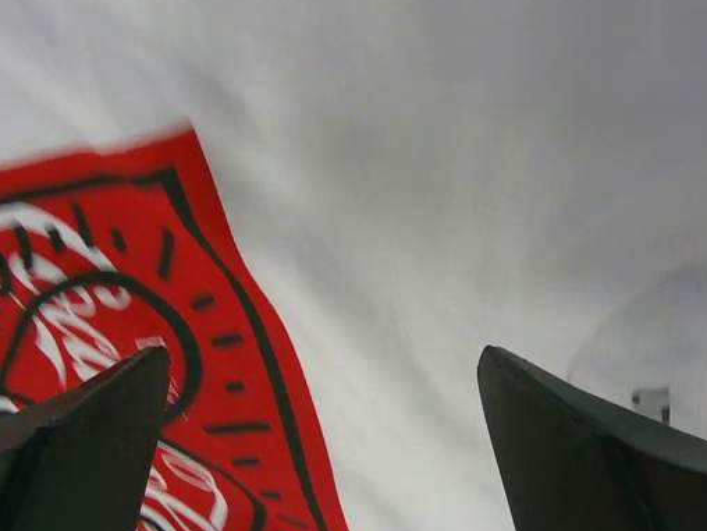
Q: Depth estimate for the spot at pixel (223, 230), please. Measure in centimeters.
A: About 19.1 centimeters.
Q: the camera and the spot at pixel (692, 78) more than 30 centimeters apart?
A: No.
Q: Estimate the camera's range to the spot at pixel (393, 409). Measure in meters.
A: About 0.205 meters.
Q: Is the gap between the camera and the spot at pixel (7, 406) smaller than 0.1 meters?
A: No.
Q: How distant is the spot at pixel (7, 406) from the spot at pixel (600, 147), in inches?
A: About 12.2 inches.
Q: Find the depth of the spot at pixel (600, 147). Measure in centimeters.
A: About 14.4 centimeters.
